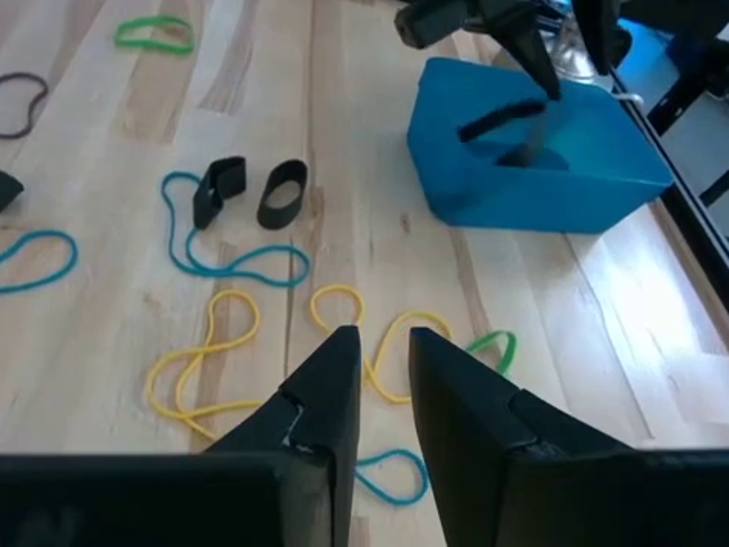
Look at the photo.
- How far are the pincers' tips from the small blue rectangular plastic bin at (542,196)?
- 29.0 centimeters
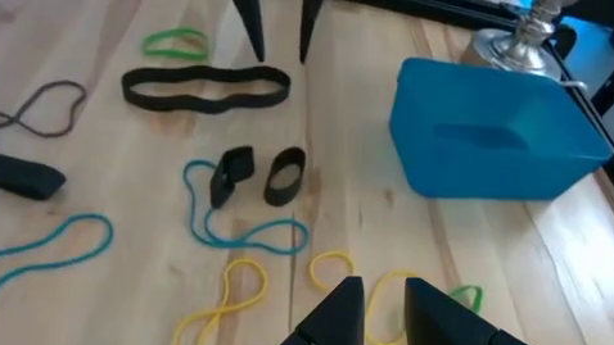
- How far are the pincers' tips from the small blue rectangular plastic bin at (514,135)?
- 42.4 centimeters
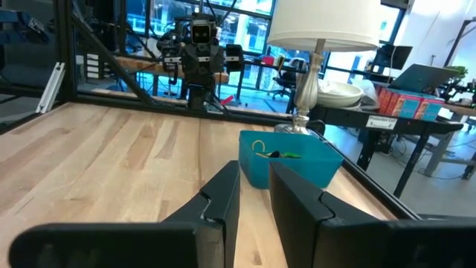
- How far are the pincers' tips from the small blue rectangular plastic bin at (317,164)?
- 36.1 centimeters
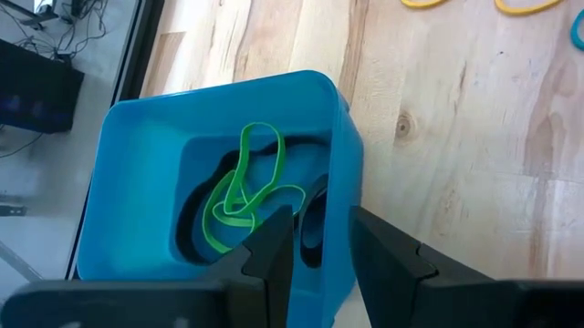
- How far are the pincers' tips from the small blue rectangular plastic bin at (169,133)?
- 18.7 centimeters
